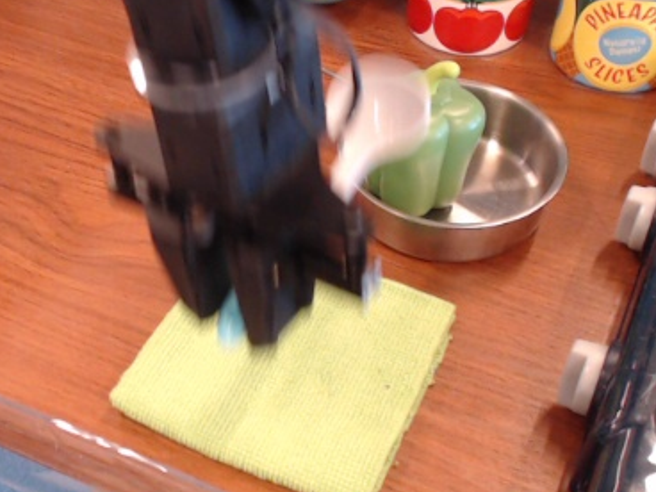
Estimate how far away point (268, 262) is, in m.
0.316
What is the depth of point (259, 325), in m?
0.343
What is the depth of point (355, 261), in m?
0.307
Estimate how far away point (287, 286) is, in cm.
32.2
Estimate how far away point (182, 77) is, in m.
0.284
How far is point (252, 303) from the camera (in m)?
0.335
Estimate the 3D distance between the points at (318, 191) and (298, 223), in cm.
1.4
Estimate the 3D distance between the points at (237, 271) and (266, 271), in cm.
6.0
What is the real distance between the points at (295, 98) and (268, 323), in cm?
7.2
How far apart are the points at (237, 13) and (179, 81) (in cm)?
2.4
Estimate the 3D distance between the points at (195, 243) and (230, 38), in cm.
9.1
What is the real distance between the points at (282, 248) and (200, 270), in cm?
4.7
